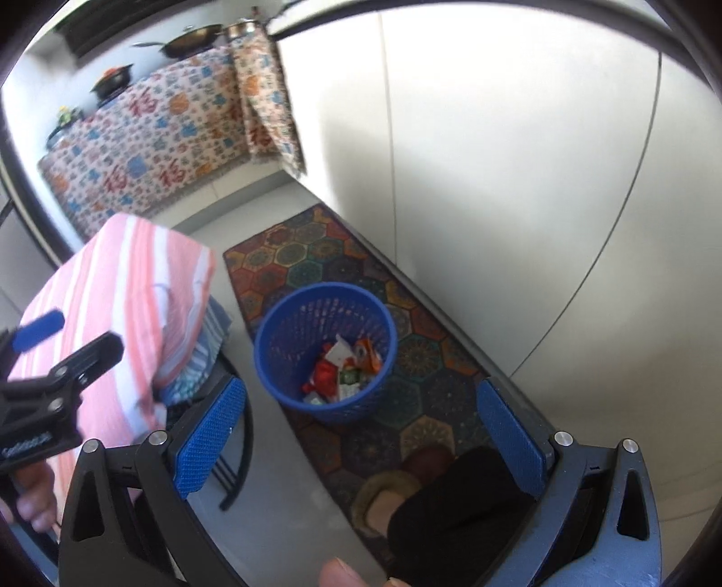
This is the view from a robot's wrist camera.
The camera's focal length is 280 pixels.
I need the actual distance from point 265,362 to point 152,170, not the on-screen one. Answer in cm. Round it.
99 centimetres

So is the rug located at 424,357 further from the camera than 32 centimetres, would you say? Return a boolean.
True

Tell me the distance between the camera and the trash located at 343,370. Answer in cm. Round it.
60 centimetres

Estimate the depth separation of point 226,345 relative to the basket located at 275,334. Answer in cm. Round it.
24 centimetres

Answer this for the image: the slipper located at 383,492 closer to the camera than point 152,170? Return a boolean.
True

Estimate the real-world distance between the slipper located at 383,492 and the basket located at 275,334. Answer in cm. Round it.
36 centimetres

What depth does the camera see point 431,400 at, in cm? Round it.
60 centimetres

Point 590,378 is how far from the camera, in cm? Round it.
29 centimetres

